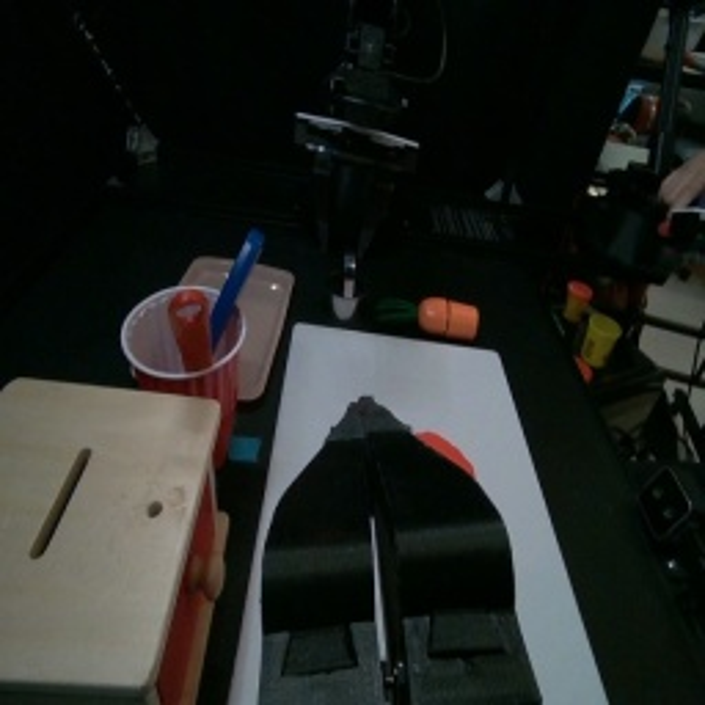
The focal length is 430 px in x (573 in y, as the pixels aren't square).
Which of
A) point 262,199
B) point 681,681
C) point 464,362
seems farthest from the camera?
point 262,199

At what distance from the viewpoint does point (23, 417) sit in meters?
0.271

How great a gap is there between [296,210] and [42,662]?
1.917 feet

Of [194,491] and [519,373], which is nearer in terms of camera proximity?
[194,491]

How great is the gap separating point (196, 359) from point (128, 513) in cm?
9.2

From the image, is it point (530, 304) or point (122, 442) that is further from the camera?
point (530, 304)

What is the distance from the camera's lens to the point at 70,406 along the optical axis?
281mm

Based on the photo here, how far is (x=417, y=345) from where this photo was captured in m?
0.535

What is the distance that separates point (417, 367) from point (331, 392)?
109 mm

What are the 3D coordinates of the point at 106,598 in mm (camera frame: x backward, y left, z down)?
(-211, 122, 90)

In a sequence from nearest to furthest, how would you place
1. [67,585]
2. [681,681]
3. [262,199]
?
[67,585]
[681,681]
[262,199]

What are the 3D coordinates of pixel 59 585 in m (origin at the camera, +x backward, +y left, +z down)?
(-0.212, 0.146, 0.085)

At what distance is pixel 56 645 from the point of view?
0.196m

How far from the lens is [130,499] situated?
245 mm

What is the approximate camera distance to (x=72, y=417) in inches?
10.86

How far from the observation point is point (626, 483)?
0.444 m

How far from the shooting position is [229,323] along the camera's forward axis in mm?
359

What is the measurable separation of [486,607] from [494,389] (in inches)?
17.95

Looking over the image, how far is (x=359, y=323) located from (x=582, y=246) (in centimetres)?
49.8

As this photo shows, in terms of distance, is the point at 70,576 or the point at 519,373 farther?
the point at 519,373

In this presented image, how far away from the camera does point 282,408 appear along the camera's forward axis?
0.447 meters

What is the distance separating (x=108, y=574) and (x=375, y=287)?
1.458ft

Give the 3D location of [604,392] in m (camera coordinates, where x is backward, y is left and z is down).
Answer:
(-0.848, -0.495, 0.054)
